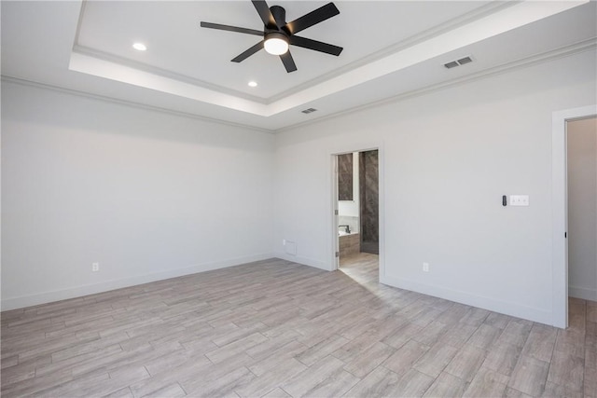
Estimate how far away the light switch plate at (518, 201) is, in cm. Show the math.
Opposite edges: (508, 201), (528, 201)
Actual size ≈ 22.2 cm
Apparent size = 528 − 508 = 20 px
Focal length ≈ 280 px
Distance from the camera = focal length × actual size / apparent size = 280 × 22.2 / 20 = 310.8 cm
